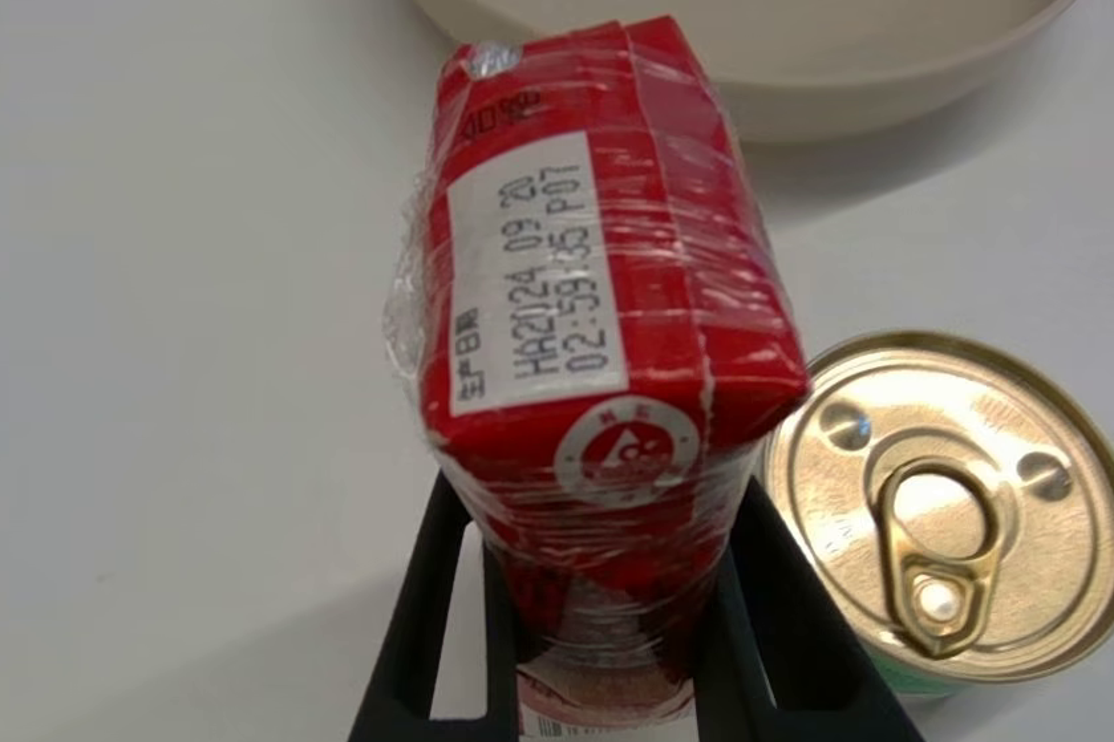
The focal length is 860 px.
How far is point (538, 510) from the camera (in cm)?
7.0
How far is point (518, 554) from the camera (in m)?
0.079
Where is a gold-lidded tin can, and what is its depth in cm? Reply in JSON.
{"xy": [940, 470], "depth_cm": 15.5}
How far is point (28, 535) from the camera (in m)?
0.172
